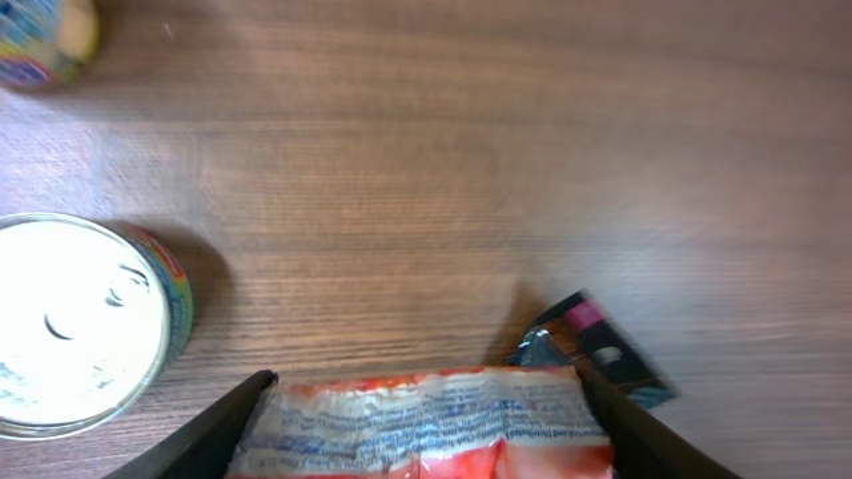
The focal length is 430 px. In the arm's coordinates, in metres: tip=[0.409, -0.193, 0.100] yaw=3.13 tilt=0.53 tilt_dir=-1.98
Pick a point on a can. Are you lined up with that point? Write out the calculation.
Can: at (96, 300)
Going straight down, the gripper lands at: (422, 392)
Gap right in the image ≈ -0.097 m
Gap up in the image ≈ 0.014 m
Image right, in the arm's axes = (cos(yaw), sin(yaw)) = (cos(3.13), sin(3.13)) = (-1.000, 0.012)
Image up, in the arm's axes = (-sin(yaw), cos(yaw)) = (-0.012, -1.000)
Move = gap right × image right + gap up × image up = -0.097 × (-1.000, 0.012) + 0.014 × (-0.012, -1.000) = (0.097, -0.015) m
Goal = tip + move = (0.409, -0.193) + (0.097, -0.015) = (0.506, -0.208) m
Distance to move = √(0.097² + (-0.015)²) = 0.098 m
Lined up (within 0.02 m)? 0.098 ≥ 0.02, so no
